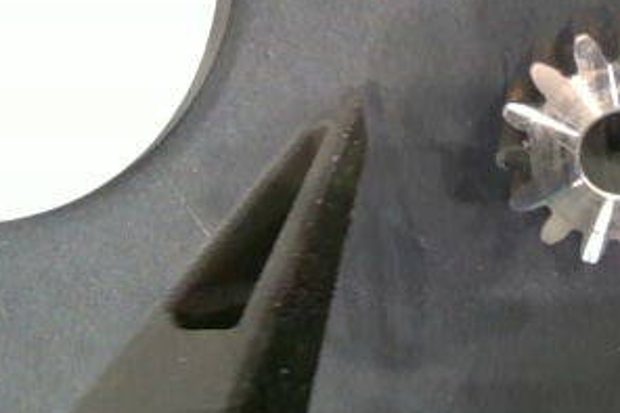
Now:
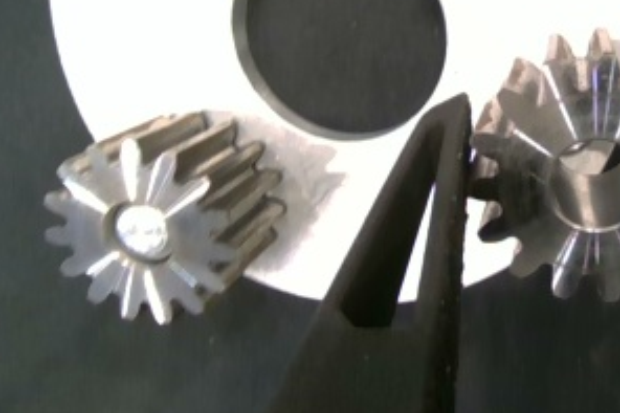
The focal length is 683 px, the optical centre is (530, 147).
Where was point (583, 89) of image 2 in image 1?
moved
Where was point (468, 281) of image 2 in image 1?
[111, 171]
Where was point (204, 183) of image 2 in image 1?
out of view
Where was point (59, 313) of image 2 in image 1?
out of view
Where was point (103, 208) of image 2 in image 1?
out of view
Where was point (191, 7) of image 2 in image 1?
out of view
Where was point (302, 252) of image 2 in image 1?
out of view
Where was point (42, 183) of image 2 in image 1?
out of view
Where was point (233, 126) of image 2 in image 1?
out of view
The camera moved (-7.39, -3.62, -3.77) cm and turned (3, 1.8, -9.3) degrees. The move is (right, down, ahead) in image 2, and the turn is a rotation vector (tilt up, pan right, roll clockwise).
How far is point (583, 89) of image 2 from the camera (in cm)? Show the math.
Same point in image 1: it moved, so can't triangulate
Estimated depth ~ 10.5 cm
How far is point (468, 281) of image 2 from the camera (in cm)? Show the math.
Same point in image 1: (111, 171)
Lens distortion: small
With the camera's turn undone = (111, 171) rotated by (-3, -1.8, 9.3) degrees = (79, 136)
Disparity in x = 79 - 468 = -389 px
Pixels from centre = 79 - 530 = -451 px
Depth = (focal length * move right - pixels from centre * move ahead) / disparity = (683 * (-7.39) - (-451) * (-3.77)) / (-389) = (-5047.37 - 1700.27) / (-389) = -6747.64 / (-389) = 17.3 cm
